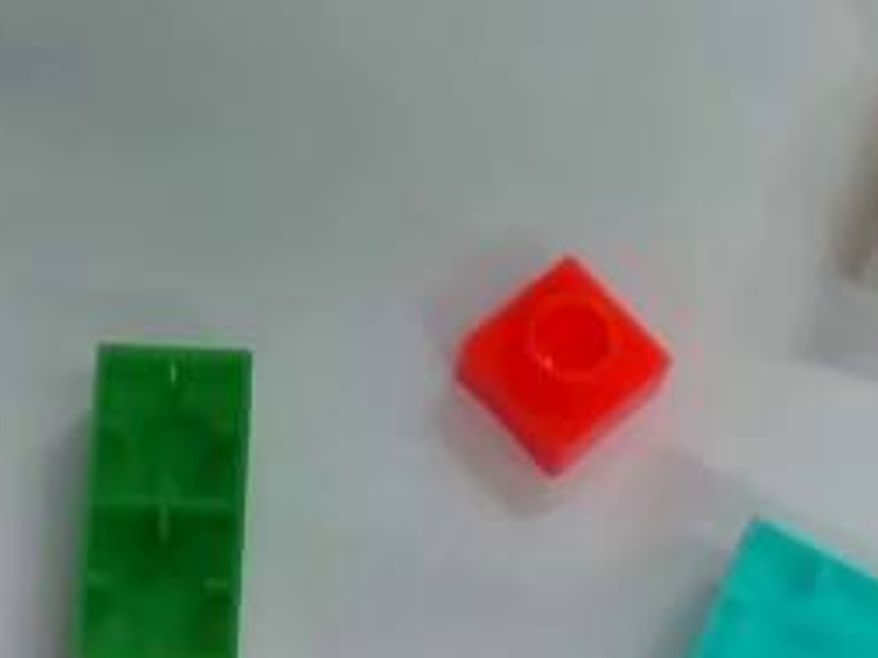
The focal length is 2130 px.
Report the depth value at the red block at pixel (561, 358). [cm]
About 21.5 cm

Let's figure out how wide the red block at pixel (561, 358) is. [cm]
About 1.7 cm

